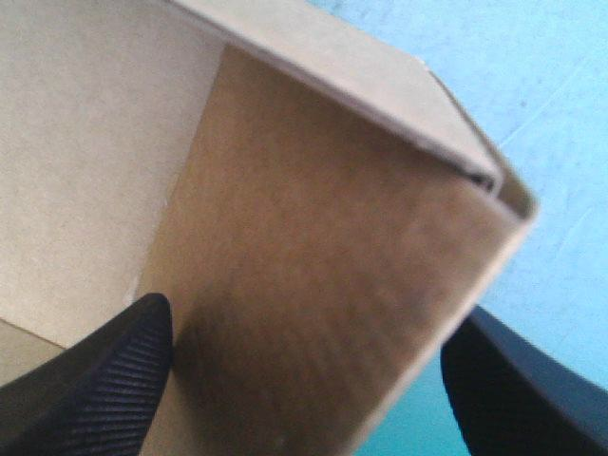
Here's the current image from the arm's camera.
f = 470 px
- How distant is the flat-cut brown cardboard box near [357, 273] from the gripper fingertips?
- approx 4.7cm
